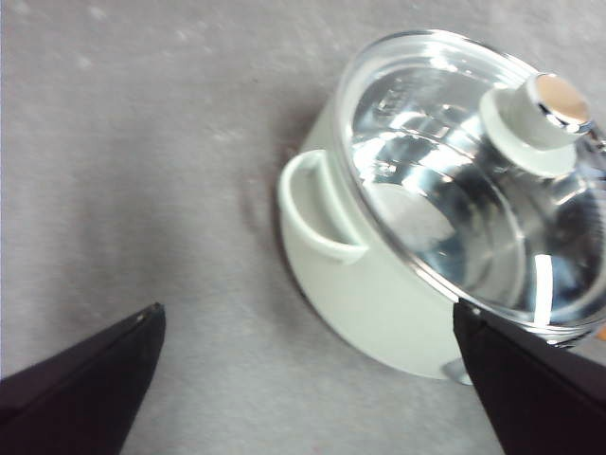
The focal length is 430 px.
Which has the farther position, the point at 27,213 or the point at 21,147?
the point at 21,147

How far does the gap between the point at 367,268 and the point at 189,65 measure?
0.311 m

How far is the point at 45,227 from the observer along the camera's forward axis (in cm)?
31.5

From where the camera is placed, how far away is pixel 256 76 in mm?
462

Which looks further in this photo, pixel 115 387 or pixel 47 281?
pixel 47 281

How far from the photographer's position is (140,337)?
0.113m

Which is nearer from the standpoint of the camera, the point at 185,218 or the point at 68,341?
the point at 68,341

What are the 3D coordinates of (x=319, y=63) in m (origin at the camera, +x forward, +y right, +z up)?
(0.504, 0.011, 0.193)

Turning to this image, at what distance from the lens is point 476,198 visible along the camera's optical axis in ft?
1.352

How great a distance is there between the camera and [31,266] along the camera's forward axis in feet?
0.981

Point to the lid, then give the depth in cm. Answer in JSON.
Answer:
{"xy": [473, 180], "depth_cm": 41.0}

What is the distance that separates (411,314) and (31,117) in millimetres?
338

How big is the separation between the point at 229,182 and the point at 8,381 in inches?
12.08

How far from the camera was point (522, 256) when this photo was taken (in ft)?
1.227

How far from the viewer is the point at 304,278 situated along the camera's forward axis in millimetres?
314

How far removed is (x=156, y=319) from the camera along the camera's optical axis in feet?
0.404

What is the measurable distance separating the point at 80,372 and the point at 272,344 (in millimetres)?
241

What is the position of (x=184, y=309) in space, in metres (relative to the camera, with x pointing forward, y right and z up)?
(0.316, -0.092, -0.060)
